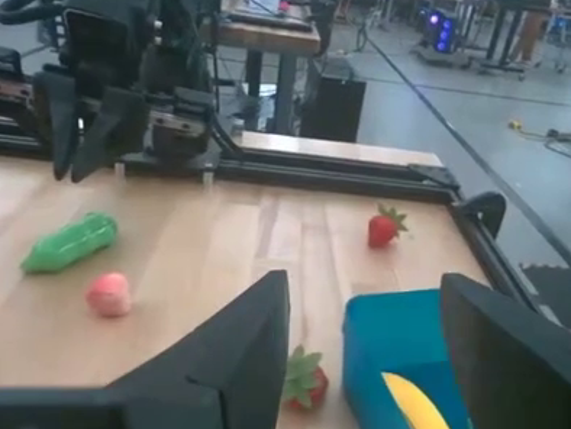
The strawberry located at (305, 380) right of the gripper? Answer yes or no.

No.

To get the strawberry located at (305, 380) straight ahead of the gripper, up or down in its camera view? Reply in plain English.

Down, as the camera sees it.

Determine the axial distance between the fingertips and the strawberry located at (305, 380). (in metres) Reply in plain English.

Looks like 0.159 meters.

